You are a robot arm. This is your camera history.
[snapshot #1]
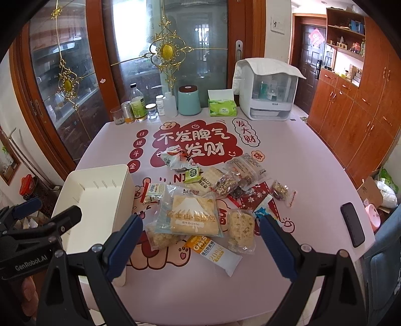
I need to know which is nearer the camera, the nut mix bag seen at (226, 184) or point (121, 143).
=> The nut mix bag seen at (226, 184) is in front.
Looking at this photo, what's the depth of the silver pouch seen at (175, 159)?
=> Maybe 43.9 cm.
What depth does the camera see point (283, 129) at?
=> Close to 62.0 cm.
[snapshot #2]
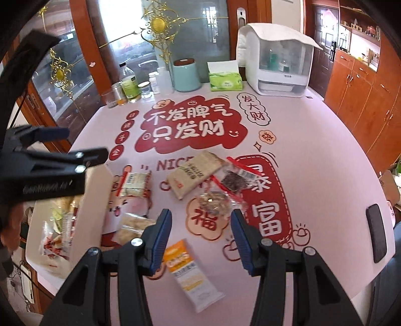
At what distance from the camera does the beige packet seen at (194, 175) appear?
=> Roughly 31.3 cm.
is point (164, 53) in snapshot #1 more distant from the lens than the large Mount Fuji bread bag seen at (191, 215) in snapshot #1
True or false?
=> true
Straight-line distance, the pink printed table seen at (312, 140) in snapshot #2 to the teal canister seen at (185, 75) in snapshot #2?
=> Roughly 50.9 cm.
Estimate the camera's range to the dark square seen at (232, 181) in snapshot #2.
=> That's 29.2 cm.
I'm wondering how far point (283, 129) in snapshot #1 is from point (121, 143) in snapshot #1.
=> I'd say 72.5 cm.
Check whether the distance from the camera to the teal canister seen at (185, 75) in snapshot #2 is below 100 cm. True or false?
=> true
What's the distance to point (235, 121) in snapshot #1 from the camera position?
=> It's roughly 66.4 cm from the lens.
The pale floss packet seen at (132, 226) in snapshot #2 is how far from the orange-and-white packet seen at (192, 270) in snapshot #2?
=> I get 13.0 cm.
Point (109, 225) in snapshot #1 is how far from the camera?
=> Its depth is about 34.5 cm.
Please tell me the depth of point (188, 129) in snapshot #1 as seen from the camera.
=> Roughly 62.6 cm.
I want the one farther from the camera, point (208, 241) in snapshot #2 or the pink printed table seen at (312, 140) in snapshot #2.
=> The farther one is the pink printed table seen at (312, 140) in snapshot #2.
